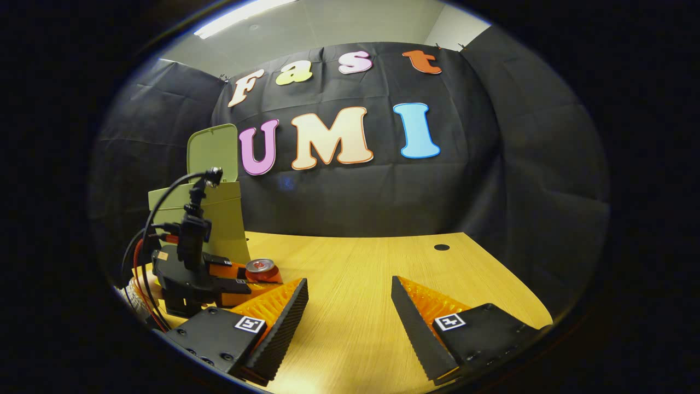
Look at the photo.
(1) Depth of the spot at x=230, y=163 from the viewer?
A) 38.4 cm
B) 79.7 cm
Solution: A) 38.4 cm
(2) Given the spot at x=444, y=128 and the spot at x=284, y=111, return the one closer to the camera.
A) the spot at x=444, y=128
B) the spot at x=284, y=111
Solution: A) the spot at x=444, y=128
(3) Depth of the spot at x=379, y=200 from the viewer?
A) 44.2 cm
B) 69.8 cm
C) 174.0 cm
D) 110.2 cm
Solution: B) 69.8 cm
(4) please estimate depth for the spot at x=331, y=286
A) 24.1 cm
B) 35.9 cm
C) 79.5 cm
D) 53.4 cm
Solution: B) 35.9 cm
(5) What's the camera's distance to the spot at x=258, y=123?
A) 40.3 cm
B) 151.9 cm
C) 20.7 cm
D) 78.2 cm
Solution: D) 78.2 cm
